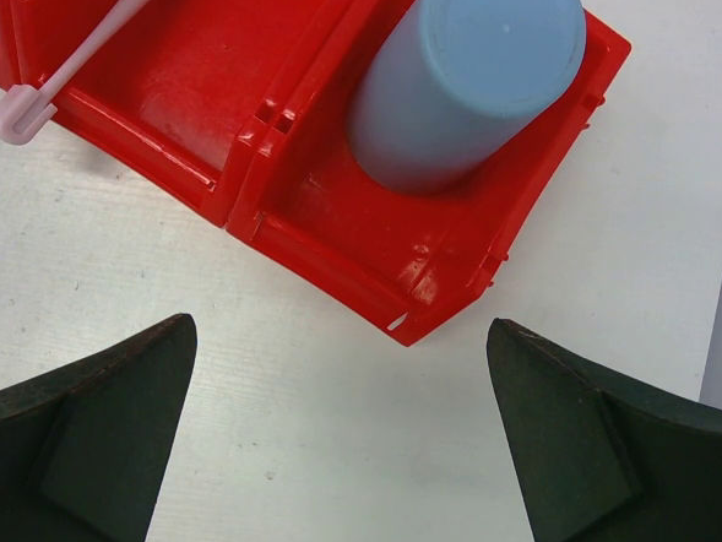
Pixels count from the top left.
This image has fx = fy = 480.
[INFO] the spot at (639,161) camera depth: 31.1 cm
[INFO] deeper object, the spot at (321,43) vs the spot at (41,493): the spot at (321,43)
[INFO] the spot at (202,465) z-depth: 28.9 cm
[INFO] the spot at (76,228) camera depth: 27.6 cm
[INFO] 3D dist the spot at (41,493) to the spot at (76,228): 24.1 cm
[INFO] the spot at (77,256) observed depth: 27.7 cm
